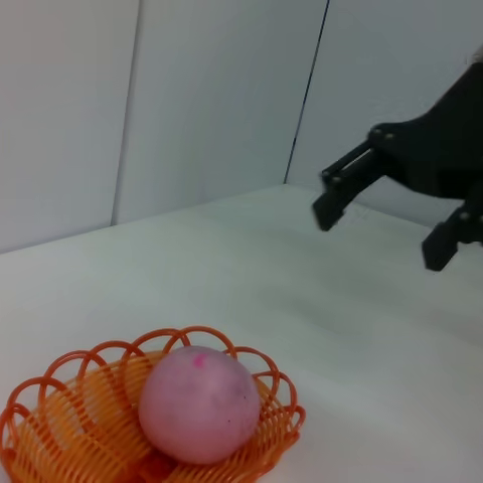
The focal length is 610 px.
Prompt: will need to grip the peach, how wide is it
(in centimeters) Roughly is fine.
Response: 6 centimeters

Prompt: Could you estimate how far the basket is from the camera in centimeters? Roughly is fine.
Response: 30 centimeters

